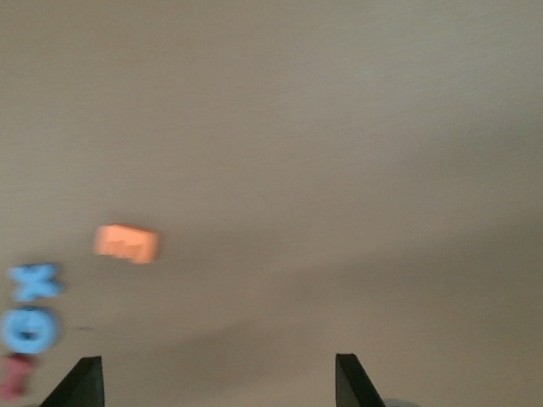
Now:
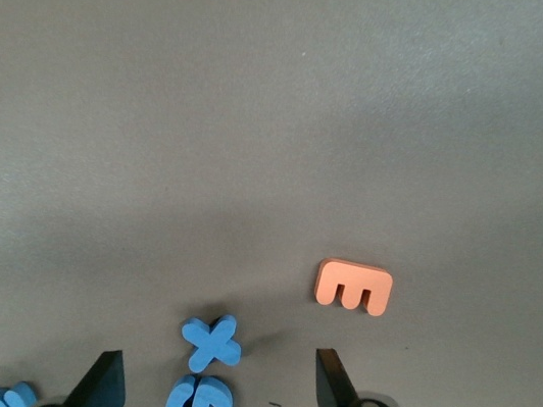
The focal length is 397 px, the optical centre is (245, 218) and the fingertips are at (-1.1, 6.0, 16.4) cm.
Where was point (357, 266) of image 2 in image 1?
[132, 228]
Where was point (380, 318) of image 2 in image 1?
[149, 264]
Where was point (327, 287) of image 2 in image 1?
[111, 242]
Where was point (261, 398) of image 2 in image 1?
[78, 322]
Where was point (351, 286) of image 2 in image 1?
[129, 242]
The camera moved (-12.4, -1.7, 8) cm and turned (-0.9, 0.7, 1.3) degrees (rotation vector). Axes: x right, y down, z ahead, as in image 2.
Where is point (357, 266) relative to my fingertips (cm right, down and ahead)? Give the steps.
Same point in image 1: (132, 228)
Lens distortion: small
Without the rotation = (132, 228) rotated by (0.9, -0.7, -1.3) degrees = (127, 224)
Shift in x = 127 - 357 = -230 px
Pixels from centre = 127 - 245 = -118 px
Depth = (focal length × move right - pixels from centre × move ahead) / shift = (397 × (-12.4) - (-118) × 8) / (-230) = (-4922.8 - (-944)) / (-230) = -3978.8 / (-230) = 17.3 cm
Right of the camera = (x - centre x) × depth / focal length = (357 - 245) × 17.3 / 397 = 4.9 cm
Down from the camera = (y - centre y) × depth / focal length = (266 - 218) × 17.3 / 397 = 2.1 cm
From the fingertips = (right, down, depth) - fingertips = (4.9, 2.1, 17.3) - (-1.1, 6.0, 16.4) = (6.0, -3.9, 0.9) cm
Between the fingers? no
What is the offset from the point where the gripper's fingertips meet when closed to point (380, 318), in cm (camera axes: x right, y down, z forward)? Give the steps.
Same point in image 1: (149, 264)
Lens distortion: small
Without the rotation = (149, 264) rotated by (0.9, -0.7, -1.3) degrees = (145, 260)
Shift in x = 145 - 380 = -235 px
Pixels from centre = 145 - 245 = -100 px
Depth = (focal length × move right - pixels from centre × move ahead) / shift = (397 × (-12.4) - (-100) × 8) / (-235) = (-4922.8 - (-800)) / (-235) = -4122.8 / (-235) = 17.5 cm
Right of the camera = (x - centre x) × depth / focal length = (380 - 245) × 17.5 / 397 = 6.0 cm
Down from the camera = (y - centre y) × depth / focal length = (318 - 218) × 17.5 / 397 = 4.4 cm
From the fingertips = (right, down, depth) - fingertips = (6.0, 4.4, 17.5) - (-1.1, 6.0, 16.4) = (7.1, -1.6, 1.1) cm
Between the fingers? no
